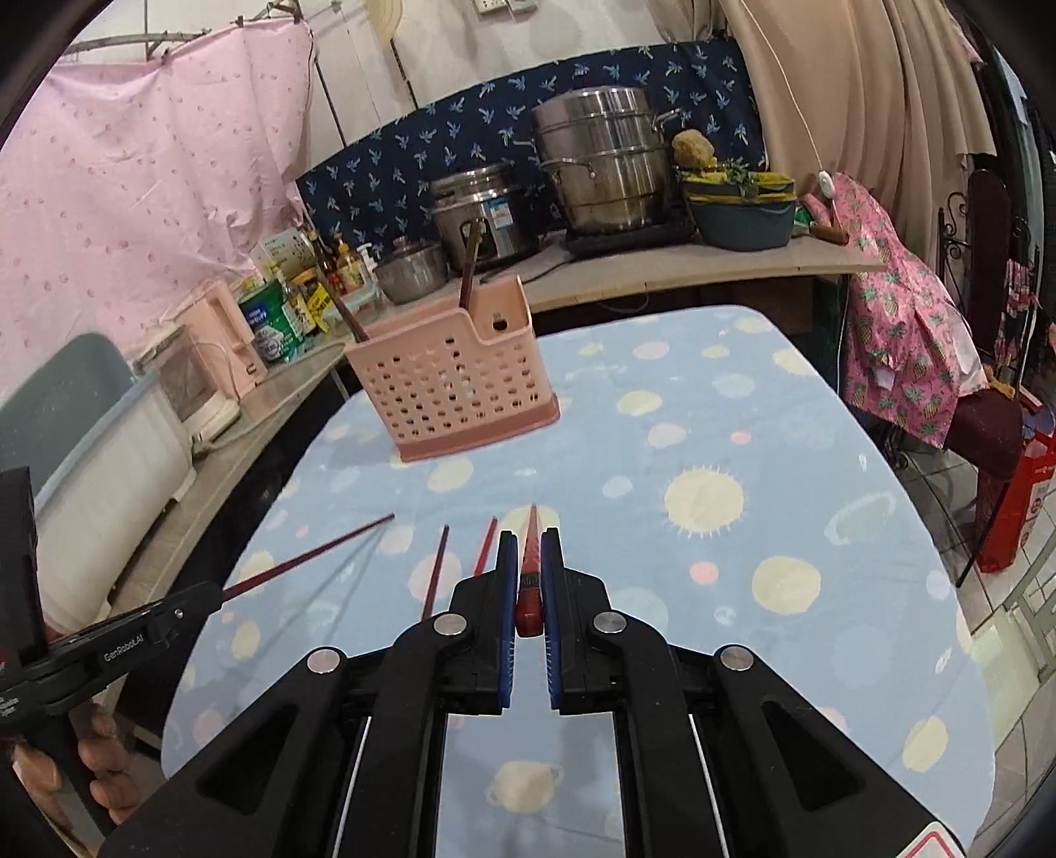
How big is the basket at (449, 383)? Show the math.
Actual span: about 16.3 cm
Edges: (428, 302), (473, 447)
Apparent span = sqrt((473 - 428)^2 + (447 - 302)^2) = 152 px
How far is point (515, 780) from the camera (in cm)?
17.0
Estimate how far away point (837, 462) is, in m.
0.26
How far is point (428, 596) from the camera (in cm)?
29.1
